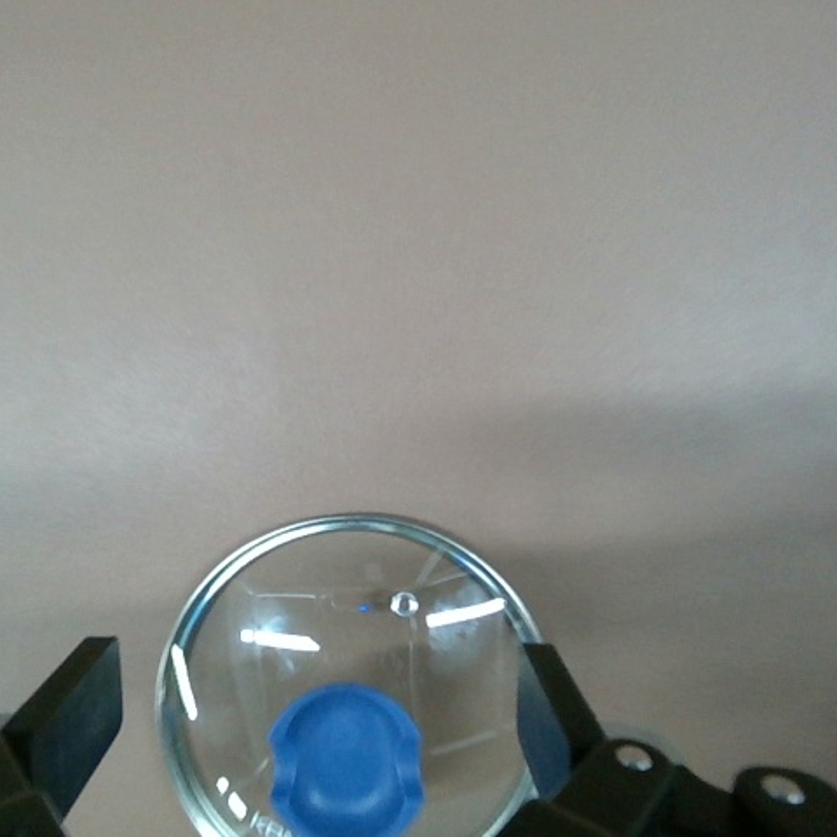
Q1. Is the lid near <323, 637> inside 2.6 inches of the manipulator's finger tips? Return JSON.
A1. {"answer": false}

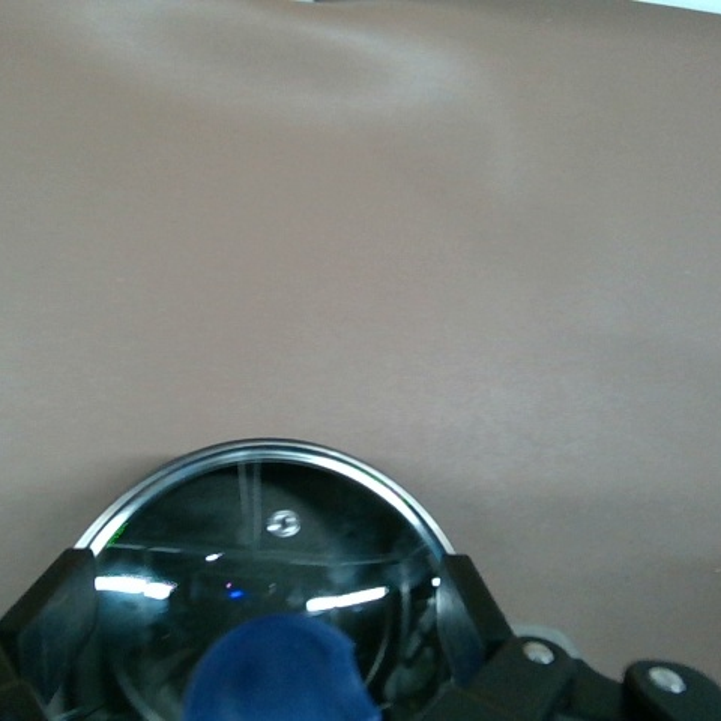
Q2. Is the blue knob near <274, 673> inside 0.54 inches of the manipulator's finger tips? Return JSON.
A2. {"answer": false}

